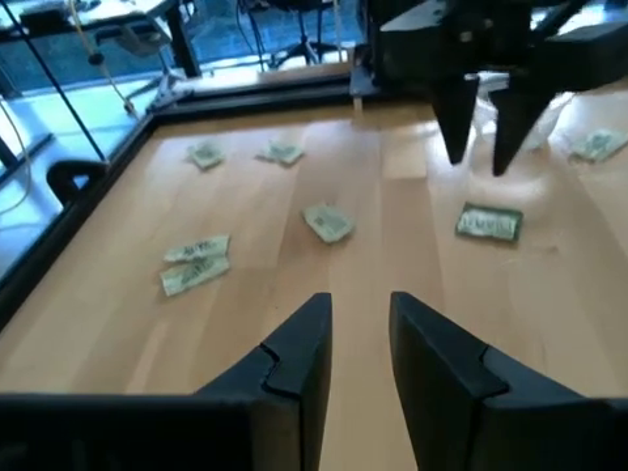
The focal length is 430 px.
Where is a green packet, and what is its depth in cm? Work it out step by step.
Pixel: (487, 223)
Endpoints: (460, 218), (519, 227)
Size in pixels = √((519 − 460)² + (227 − 218)²) = 60 px
Physical size ≈ 5.1 cm
Distance from the camera = focal length × physical size / size in pixels = 430 × 5.1 / 60 = 36.5 cm
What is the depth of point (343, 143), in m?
0.526
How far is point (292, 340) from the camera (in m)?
0.075
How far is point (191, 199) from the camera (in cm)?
48.3
